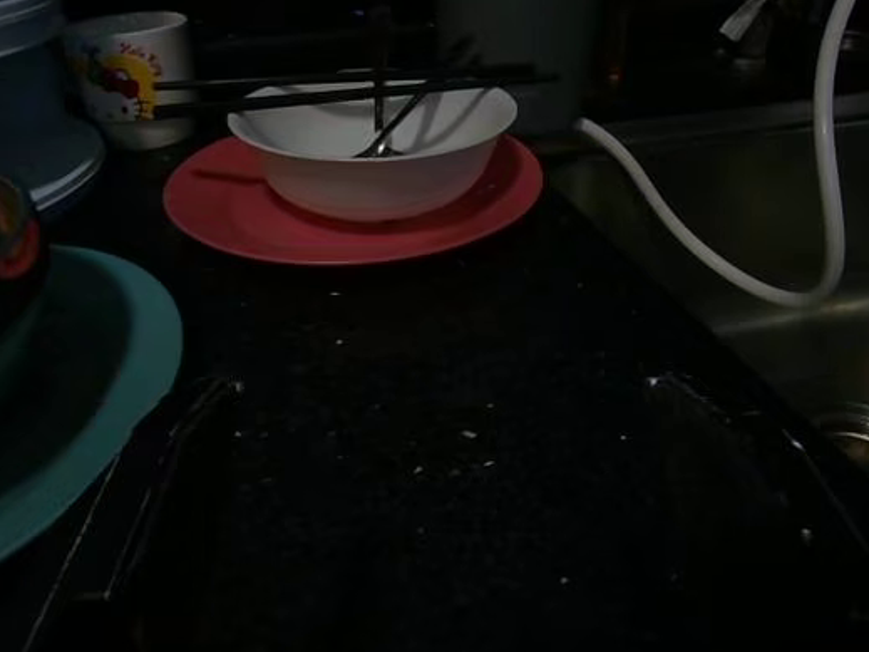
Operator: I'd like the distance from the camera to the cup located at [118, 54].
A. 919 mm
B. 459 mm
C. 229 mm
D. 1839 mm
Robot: B
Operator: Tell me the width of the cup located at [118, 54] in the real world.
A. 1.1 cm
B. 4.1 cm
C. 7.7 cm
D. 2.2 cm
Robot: C
